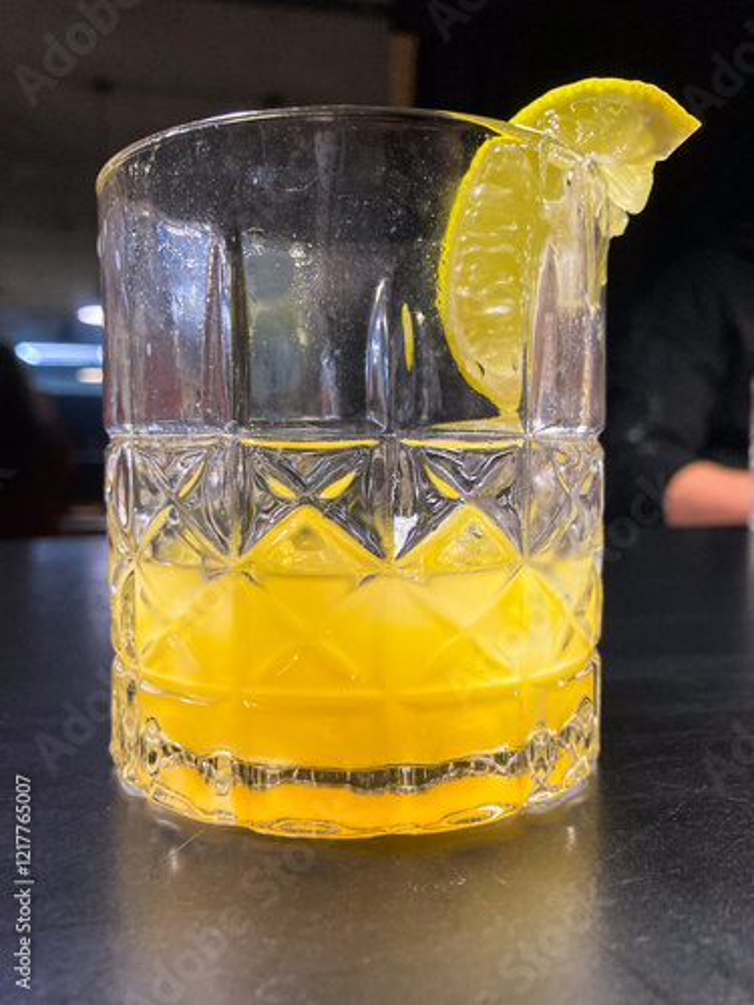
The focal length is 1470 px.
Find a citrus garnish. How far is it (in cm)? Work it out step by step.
Position in the image: (525, 208)
Edge pixels: (453, 356), (626, 83)
Size in pixels = √((626 - 453)² + (356 - 83)²) = 323 px
Physical size ≈ 4.4 cm
Distance = focal length × physical size / size in pixels = 1470 × 4.4 / 323 = 20.0 cm
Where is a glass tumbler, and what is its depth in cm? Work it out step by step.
Position in the image: (352, 469)
Edge pixels: (346, 107), (358, 831)
Size in pixels = √((358 - 346)² + (831 - 107)²) = 724 px
Physical size ≈ 9.7 cm
Distance = focal length × physical size / size in pixels = 1470 × 9.7 / 724 = 19.7 cm
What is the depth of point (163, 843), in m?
0.188
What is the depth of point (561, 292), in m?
0.204
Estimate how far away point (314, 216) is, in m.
0.188
